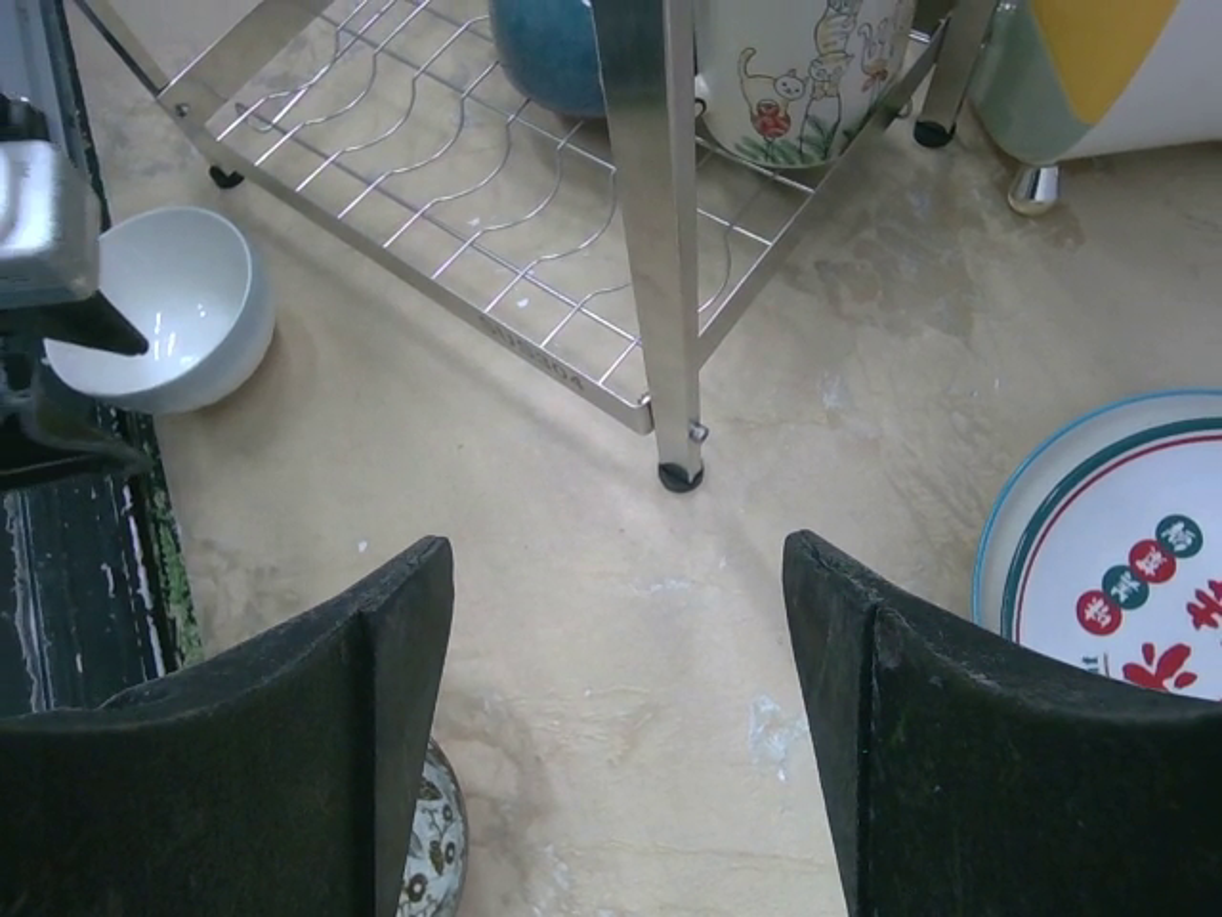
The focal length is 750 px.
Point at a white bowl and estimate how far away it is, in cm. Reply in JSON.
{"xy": [180, 268], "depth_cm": 44.1}
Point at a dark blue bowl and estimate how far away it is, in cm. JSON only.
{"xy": [545, 37], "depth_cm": 39.9}
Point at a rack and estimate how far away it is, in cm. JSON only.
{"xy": [608, 253], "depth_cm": 44.4}
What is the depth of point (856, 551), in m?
0.362
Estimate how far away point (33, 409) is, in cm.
25.3
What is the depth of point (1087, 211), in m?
0.412
